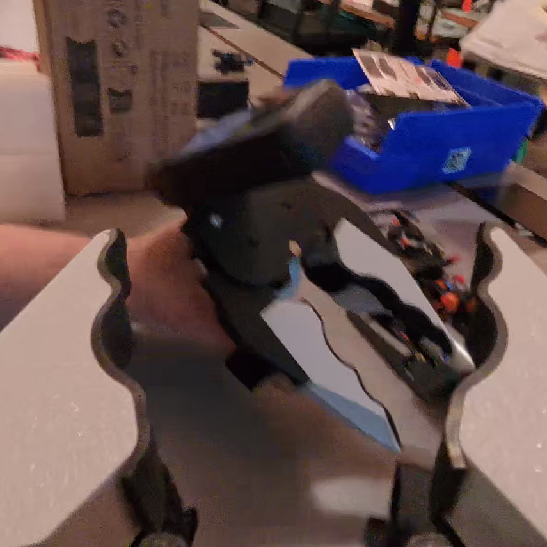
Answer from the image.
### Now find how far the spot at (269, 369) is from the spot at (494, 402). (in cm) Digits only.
19.0

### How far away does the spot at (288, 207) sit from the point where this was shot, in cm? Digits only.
26.8

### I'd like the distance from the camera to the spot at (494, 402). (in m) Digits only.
0.077

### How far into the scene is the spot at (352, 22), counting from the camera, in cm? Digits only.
288.3

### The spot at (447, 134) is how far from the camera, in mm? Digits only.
598

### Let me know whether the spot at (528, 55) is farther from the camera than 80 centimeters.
No

